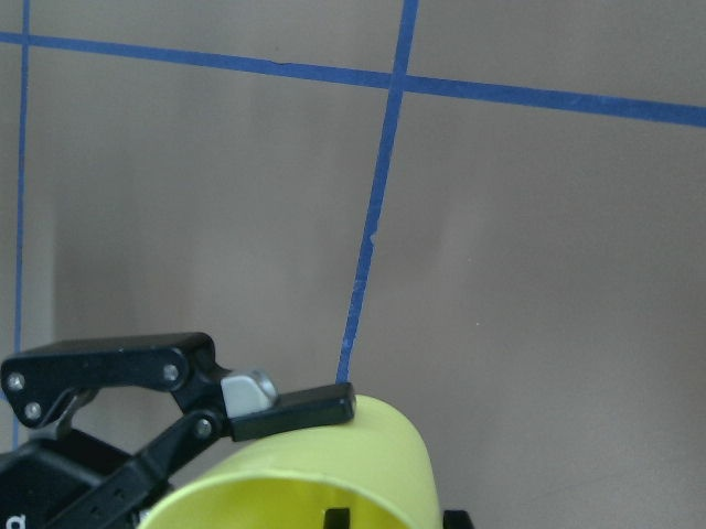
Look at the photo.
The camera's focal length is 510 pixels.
Which is at less depth: the point at x=506, y=498 or the point at x=126, y=47?
The point at x=506, y=498
Between the point at x=311, y=139 and the point at x=270, y=495, what's closest to the camera?
The point at x=270, y=495
How far away does the point at x=328, y=499 sit from the point where this was shot? A rough figure will do.
Roughly 20 centimetres
Give me the depth of the point at x=538, y=130. A rough figure will do.
Roughly 30 centimetres
What depth would a depth sensor at the camera report for the point at x=195, y=337? A rough figure will do.
Roughly 18 centimetres
